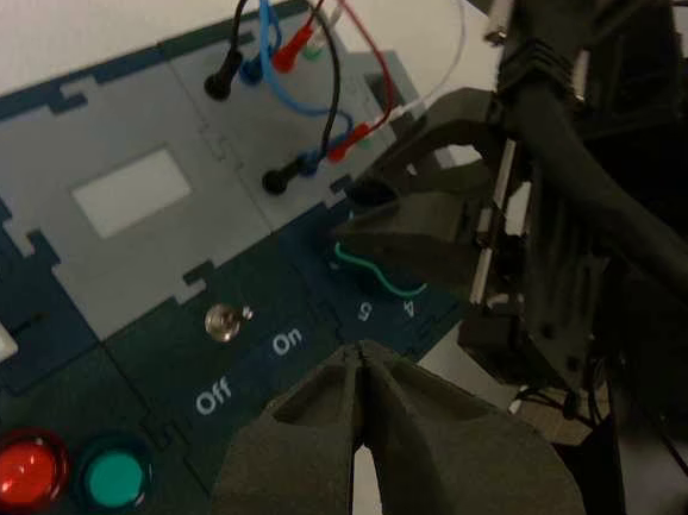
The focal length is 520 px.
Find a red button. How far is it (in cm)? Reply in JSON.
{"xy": [19, 478], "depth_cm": 19.0}
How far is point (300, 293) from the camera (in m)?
0.272
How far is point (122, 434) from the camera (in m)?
0.218
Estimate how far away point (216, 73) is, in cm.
25.8
